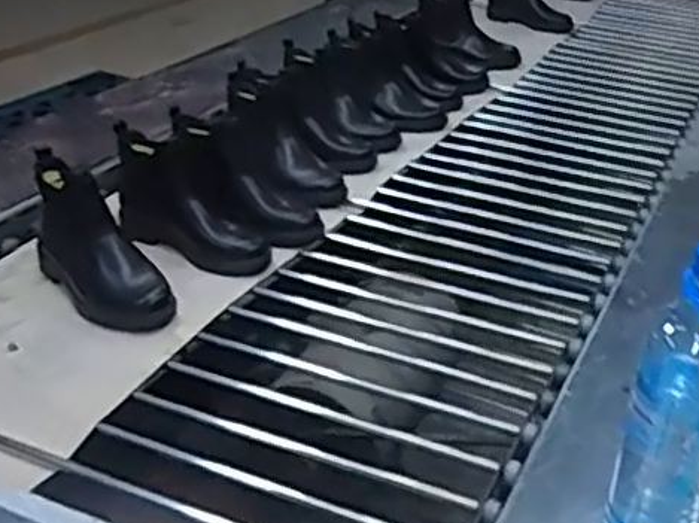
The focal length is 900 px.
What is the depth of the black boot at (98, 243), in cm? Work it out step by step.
Edge pixels: (35, 151), (163, 328)
Real size ≈ 28.8 cm
Apparent size = √((163 - 35)² + (328 - 151)²) = 218 px
Distance = focal length × real size / apparent size = 900 × 28.8 / 218 = 118.9 cm
